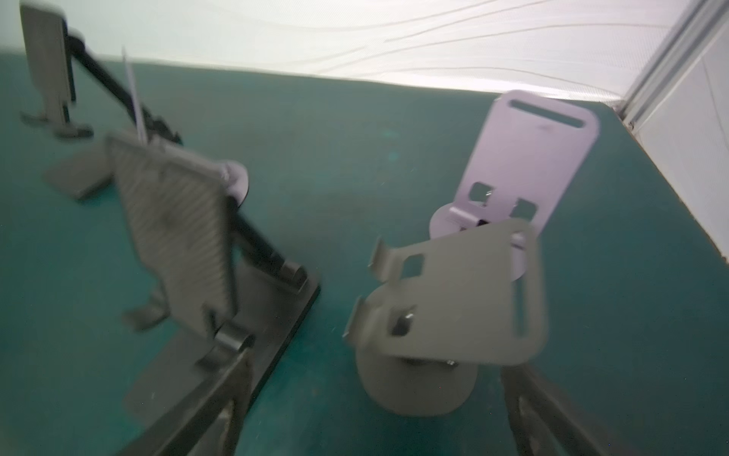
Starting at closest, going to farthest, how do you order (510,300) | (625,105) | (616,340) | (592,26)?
(510,300)
(616,340)
(592,26)
(625,105)

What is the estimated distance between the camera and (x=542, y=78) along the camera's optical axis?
38.8 centimetres

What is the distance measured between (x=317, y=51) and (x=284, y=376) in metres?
0.43

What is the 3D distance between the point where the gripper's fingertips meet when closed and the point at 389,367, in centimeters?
8.1

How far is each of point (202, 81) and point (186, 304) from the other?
0.42 m

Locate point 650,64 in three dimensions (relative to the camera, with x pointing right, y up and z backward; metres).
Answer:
(0.370, 0.198, -0.345)

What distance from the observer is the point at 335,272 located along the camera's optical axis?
20.7cm

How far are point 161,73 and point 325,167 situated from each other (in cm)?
37.8

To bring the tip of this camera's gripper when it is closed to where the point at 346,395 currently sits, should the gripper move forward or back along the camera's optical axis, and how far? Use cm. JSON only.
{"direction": "forward", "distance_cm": 6.3}

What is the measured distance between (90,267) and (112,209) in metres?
0.06

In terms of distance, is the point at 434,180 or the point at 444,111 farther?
the point at 444,111

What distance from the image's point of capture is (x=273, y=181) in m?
0.27

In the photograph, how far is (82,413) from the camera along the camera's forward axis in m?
0.15

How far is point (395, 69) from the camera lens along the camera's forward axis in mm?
411

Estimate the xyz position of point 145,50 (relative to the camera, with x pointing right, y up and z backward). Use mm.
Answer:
(-420, 285, -459)

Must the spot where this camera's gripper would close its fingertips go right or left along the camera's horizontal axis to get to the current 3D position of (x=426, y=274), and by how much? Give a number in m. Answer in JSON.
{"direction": "right", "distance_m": 0.025}

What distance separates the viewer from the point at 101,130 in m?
0.32

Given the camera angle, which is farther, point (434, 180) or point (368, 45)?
point (368, 45)

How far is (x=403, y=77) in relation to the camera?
41.8cm

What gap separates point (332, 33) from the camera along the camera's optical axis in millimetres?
389

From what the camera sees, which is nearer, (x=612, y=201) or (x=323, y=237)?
(x=323, y=237)

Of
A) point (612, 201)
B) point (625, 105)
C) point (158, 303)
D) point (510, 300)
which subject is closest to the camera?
point (510, 300)

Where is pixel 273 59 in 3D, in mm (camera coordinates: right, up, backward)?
(-175, 254, -432)

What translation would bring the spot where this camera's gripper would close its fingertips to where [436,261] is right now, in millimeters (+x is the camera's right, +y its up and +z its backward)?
(30, 31, -32)

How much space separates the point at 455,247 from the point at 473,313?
35 millimetres

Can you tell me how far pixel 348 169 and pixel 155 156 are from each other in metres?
0.20

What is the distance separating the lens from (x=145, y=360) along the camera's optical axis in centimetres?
16.8
